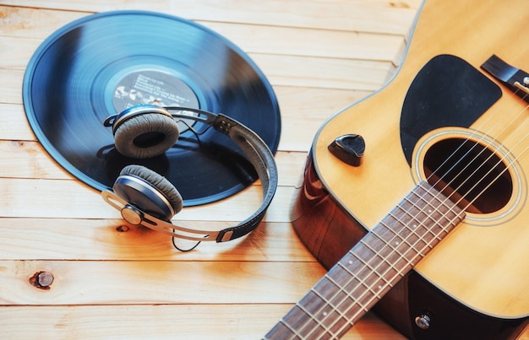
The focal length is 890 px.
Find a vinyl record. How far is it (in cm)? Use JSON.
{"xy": [142, 77], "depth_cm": 103.4}
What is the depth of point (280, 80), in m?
1.10
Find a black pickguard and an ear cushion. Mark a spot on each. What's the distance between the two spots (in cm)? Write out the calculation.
Black pickguard: pixel (444, 99), depth: about 96.3 cm
Ear cushion: pixel (146, 135), depth: about 92.7 cm
Difference in the image plane: about 32.0 cm
Depth difference = 96.3 - 92.7 = 3.6 cm
Total distance = sqrt(difference in the image plane^2 + depth difference^2) = sqrt(32.0^2 + 3.6^2) = 32.2 cm
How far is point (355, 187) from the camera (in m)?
0.88
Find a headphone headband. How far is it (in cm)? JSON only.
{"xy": [240, 138], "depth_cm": 97.8}
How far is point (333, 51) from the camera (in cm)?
114.8
